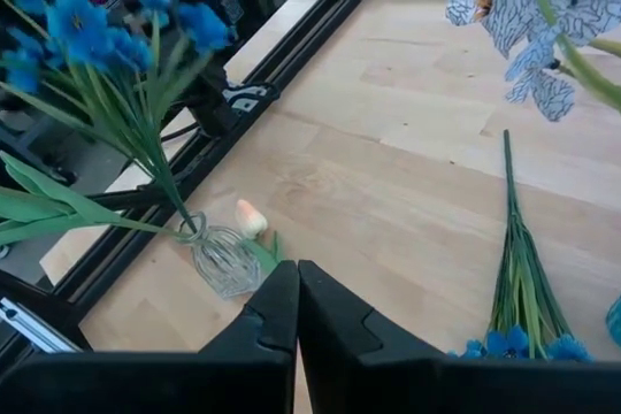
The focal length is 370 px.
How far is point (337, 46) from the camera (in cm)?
61.0
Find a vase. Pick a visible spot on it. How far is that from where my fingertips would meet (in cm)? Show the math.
Where the fingertips would meet: at (300, 271), depth ~ 10.9 cm
Vase: at (224, 262), depth ~ 44.3 cm
Forward = object depth - fingertip depth = 44.3 - 10.9 = 33.4 cm
Right of the fingertips ~ -5.8 cm
Down from the fingertips ~ 4.7 cm
Straight-line distance = sqrt(forward**2 + right**2 + down**2) = sqrt(33.4**2 + (-5.8)**2 + 4.7**2) = 34.2 cm
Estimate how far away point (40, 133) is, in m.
2.362
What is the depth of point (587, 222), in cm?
31.5
